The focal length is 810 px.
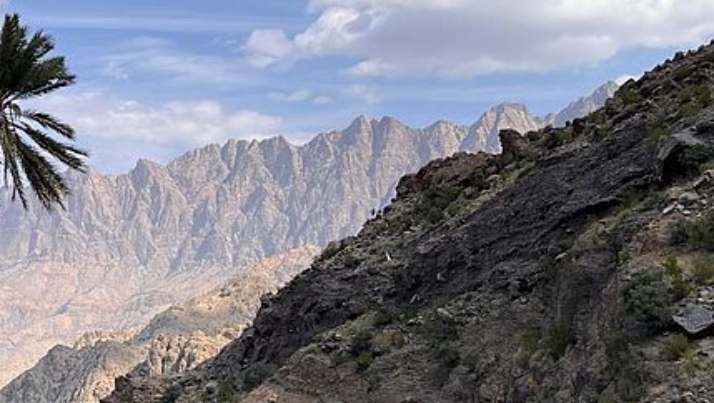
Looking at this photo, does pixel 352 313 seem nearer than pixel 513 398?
No

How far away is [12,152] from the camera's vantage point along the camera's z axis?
16507 millimetres

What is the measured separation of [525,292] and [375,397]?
9280mm

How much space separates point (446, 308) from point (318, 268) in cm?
1597

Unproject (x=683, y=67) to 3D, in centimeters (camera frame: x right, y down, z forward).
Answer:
(1800, -739, 4820)

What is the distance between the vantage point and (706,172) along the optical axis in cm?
3241

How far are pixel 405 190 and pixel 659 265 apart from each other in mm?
37816

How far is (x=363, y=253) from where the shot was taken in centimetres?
5644

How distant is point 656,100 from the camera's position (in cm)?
4561

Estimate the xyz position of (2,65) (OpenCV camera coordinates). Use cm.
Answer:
(-747, -287, 1654)

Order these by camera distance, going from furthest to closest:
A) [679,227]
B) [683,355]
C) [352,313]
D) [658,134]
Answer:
1. [352,313]
2. [658,134]
3. [679,227]
4. [683,355]

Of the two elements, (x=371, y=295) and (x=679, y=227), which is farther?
(x=371, y=295)

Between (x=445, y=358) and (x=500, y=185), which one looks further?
(x=500, y=185)

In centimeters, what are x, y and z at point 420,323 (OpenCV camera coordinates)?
(343, 680, 4527)

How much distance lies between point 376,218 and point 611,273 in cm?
3407

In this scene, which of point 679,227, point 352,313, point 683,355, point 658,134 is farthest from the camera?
point 352,313

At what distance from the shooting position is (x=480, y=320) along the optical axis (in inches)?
1657

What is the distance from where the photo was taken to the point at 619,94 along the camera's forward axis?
176 ft

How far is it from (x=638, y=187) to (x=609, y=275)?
8163mm

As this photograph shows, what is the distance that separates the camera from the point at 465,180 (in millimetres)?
57929

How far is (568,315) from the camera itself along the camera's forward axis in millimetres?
33756

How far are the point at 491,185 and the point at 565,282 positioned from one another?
20.0m

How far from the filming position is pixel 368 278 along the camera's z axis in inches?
2091
